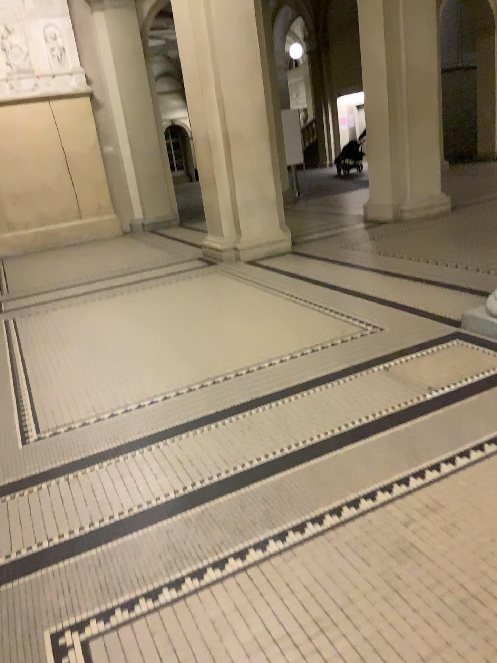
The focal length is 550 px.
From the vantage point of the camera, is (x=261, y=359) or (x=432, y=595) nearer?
(x=432, y=595)

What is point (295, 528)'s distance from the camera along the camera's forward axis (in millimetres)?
2010

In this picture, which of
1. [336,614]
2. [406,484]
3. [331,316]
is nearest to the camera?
[336,614]

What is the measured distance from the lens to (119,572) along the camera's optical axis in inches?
75.6

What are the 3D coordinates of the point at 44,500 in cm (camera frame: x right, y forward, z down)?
(-90, 243, 77)

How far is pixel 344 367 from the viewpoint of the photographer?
3.33m

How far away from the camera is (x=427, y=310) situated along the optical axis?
4.13 meters

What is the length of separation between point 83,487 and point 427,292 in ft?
10.5

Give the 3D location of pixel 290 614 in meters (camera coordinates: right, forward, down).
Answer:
(0.13, 1.66, 0.87)

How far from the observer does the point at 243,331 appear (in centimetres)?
422

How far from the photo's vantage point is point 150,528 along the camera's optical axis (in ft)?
6.99

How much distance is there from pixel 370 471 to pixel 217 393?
3.89 feet

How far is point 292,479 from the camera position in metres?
2.31

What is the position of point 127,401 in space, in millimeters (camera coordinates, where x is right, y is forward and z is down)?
(-726, 3316, 465)

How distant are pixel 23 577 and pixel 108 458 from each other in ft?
2.58

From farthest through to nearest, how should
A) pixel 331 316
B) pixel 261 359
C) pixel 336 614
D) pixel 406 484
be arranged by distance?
pixel 331 316 → pixel 261 359 → pixel 406 484 → pixel 336 614

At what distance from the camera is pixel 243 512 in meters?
2.14

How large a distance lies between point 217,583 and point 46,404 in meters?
2.02

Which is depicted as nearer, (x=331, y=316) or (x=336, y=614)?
(x=336, y=614)

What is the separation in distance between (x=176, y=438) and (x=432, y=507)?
1.30 m

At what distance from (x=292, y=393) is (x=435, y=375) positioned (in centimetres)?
79

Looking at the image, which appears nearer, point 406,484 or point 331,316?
point 406,484

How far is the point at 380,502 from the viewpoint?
2.09 m
